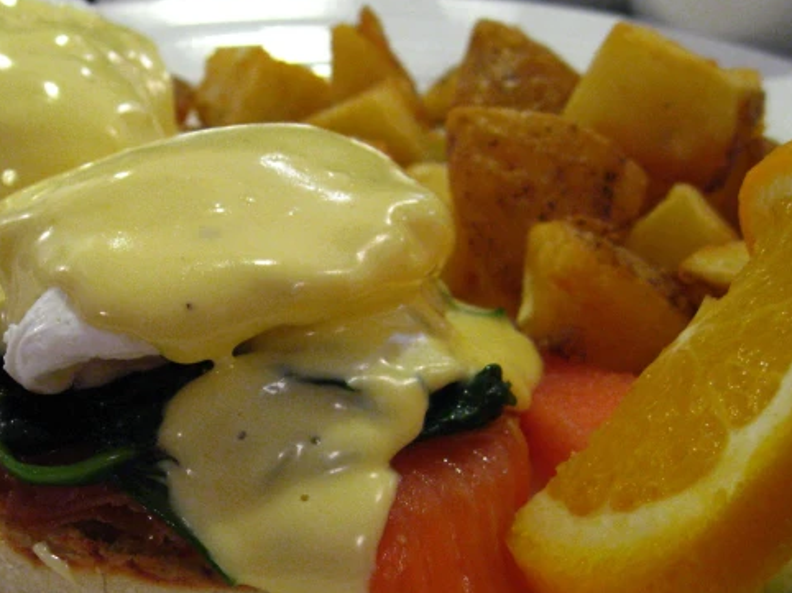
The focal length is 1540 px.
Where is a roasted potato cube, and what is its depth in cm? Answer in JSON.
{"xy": [526, 191], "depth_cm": 28.9}
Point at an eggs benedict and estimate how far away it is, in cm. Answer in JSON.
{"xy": [188, 386], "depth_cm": 23.6}
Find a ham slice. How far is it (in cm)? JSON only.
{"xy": [18, 501], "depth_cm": 23.6}
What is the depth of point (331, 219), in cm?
23.5
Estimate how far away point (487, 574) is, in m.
0.24
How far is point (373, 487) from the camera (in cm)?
22.8
